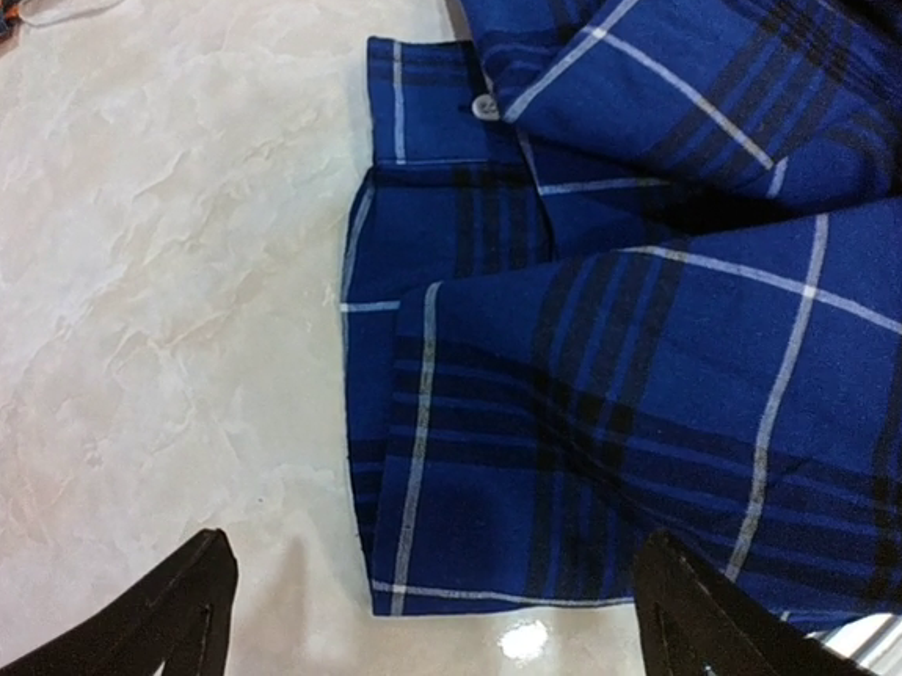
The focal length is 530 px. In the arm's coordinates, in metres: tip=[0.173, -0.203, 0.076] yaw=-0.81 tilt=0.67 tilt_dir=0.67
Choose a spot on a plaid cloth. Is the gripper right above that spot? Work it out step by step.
Plaid cloth: at (640, 300)
Where the gripper would land: (420, 514)
Error right in the image ≈ 0.057 m
Error up in the image ≈ 0.058 m
Image right, in the arm's axes = (cos(yaw), sin(yaw)) = (cos(-0.81), sin(-0.81)) = (0.689, -0.724)
Image up, in the arm's axes = (-sin(yaw), cos(yaw)) = (0.724, 0.689)
Move = error right × image right + error up × image up = 0.057 × (0.689, -0.724) + 0.058 × (0.724, 0.689) = (0.081, -0.001) m
New position = tip + move = (0.173, -0.203) + (0.081, -0.001) = (0.254, -0.204) m
Distance to move = √(0.081² + (-0.001)²) = 0.081 m
Lined up (within 0.02 m)? 0.081 ≥ 0.02, so no
